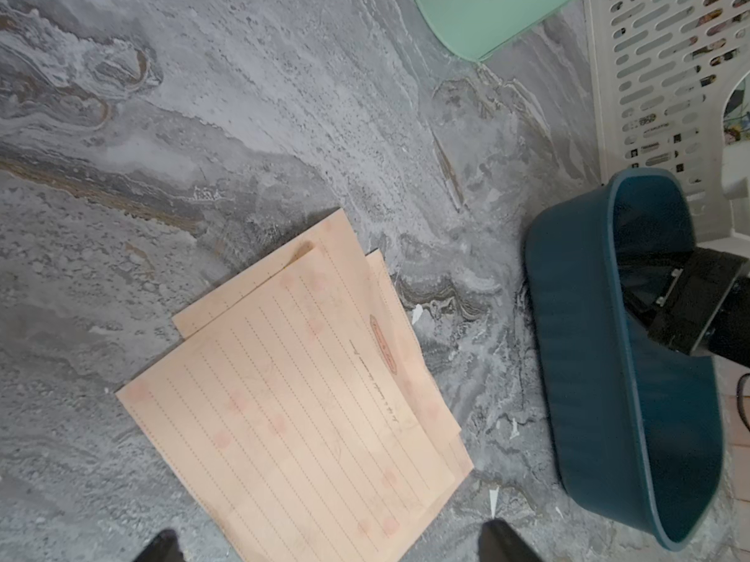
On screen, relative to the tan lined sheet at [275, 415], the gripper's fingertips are lower.
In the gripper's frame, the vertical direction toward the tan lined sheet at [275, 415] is down.
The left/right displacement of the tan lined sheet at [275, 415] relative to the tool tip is 2.6 cm to the left.
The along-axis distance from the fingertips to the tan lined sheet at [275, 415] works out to 8.5 cm.
